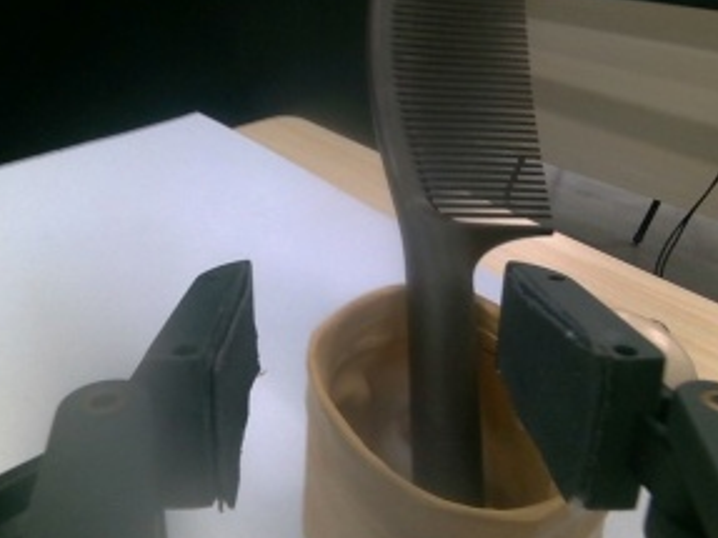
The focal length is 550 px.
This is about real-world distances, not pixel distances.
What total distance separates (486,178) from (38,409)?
0.194m

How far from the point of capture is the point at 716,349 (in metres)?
0.287

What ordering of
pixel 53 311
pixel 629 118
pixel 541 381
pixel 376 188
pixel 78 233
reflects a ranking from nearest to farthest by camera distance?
pixel 541 381 → pixel 53 311 → pixel 78 233 → pixel 376 188 → pixel 629 118

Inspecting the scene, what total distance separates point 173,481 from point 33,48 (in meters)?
0.504

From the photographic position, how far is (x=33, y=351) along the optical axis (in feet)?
0.784

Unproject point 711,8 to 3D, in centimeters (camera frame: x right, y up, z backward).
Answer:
(49.6, 36.7, -78.9)

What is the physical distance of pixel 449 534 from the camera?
0.107 metres

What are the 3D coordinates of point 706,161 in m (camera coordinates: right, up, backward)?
(0.742, 0.230, -1.197)

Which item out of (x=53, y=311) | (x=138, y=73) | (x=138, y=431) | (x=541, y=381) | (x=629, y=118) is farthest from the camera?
(x=629, y=118)

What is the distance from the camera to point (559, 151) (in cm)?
143.2

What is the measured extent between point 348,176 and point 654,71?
3.487 feet

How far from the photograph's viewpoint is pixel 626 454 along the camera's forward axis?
0.074m

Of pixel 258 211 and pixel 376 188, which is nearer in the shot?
pixel 258 211

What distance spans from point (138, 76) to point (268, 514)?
1.607 feet

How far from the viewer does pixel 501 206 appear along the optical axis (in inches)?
6.07

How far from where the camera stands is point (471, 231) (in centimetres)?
15.1

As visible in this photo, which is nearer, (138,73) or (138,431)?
(138,431)

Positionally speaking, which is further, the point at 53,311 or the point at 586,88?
the point at 586,88

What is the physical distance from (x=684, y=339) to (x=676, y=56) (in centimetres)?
110.3

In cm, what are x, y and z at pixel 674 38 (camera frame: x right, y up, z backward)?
(64.8, 47.5, -115.0)

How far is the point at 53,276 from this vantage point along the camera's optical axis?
0.286 m

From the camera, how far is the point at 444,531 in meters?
0.108

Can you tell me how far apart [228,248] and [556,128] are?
1.294 metres
